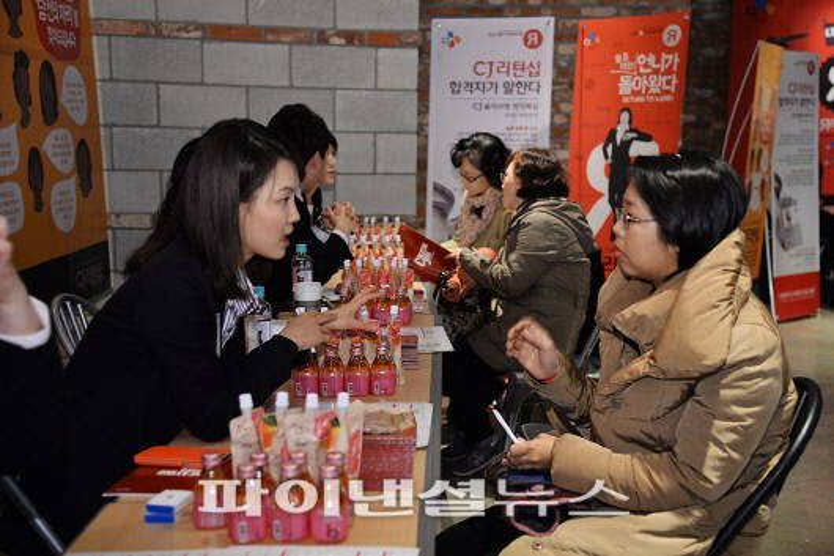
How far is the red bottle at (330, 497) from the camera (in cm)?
116.3
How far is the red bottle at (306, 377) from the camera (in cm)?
188.0
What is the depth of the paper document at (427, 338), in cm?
243.6
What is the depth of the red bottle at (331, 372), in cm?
189.1
